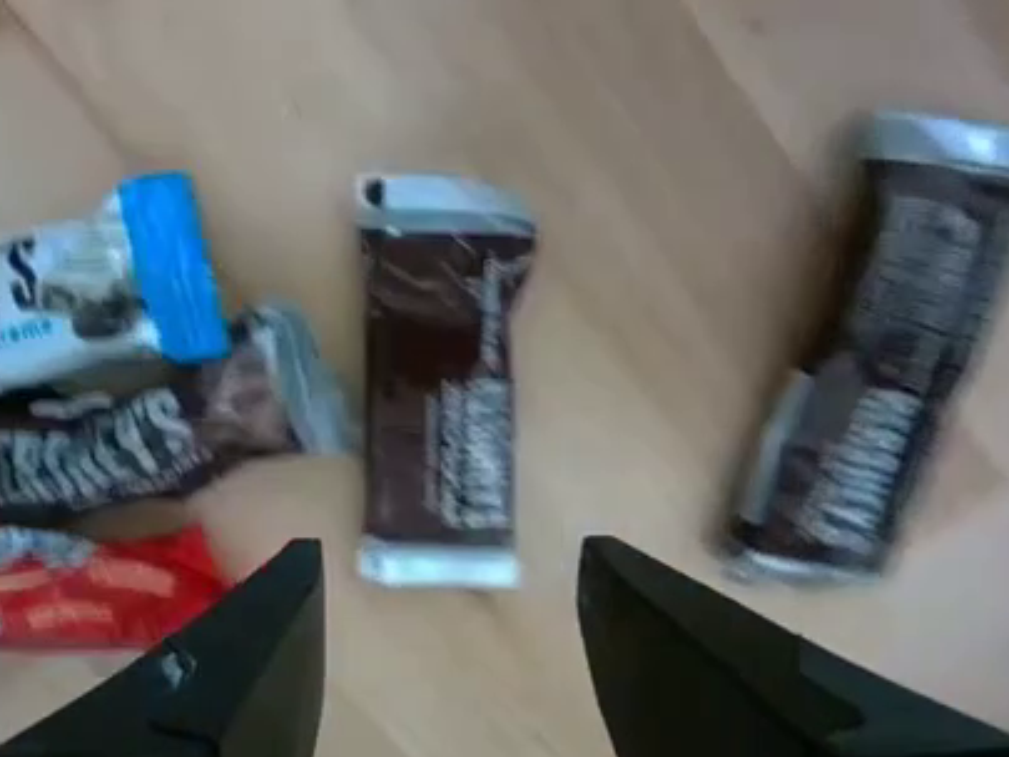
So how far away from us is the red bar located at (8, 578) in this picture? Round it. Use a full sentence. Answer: The red bar located at (8, 578) appears at a camera distance of 15 centimetres.
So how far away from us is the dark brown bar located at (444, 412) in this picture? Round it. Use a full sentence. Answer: The dark brown bar located at (444, 412) appears at a camera distance of 15 centimetres.
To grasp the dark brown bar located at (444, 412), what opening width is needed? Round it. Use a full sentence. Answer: Edge to edge, the dark brown bar located at (444, 412) spans 3 centimetres.
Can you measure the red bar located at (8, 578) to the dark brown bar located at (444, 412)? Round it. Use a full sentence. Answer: The Euclidean distance from the red bar located at (8, 578) to the dark brown bar located at (444, 412) measures 9 centimetres.
